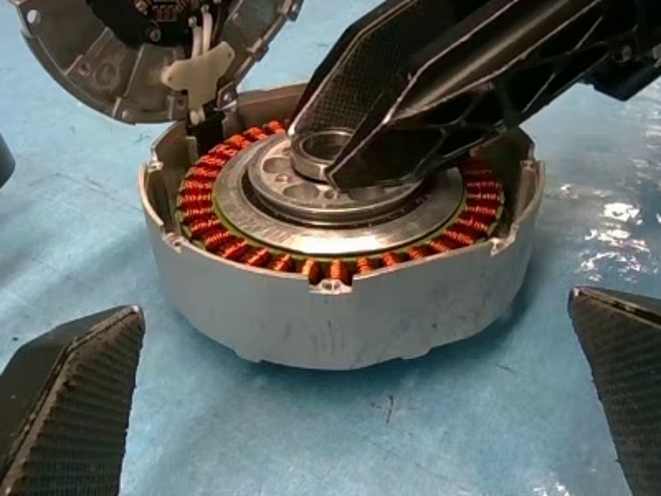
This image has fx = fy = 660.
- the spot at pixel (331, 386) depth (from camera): 15.0 cm
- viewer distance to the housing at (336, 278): 13.6 cm
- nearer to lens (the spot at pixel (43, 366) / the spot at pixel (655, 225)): the spot at pixel (43, 366)
